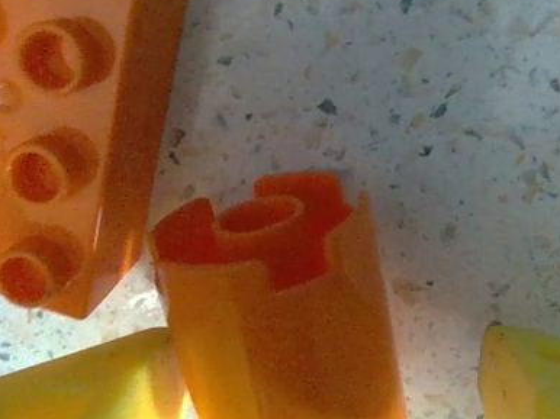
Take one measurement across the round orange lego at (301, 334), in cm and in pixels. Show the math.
Actual size ≈ 3.1 cm
Endpoints: (179, 357), (389, 319)
Size in the image = √((389 − 179)² + (357 − 319)²) = 213 px
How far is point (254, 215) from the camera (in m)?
0.084
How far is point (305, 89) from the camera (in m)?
0.090
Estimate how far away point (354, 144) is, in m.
0.092
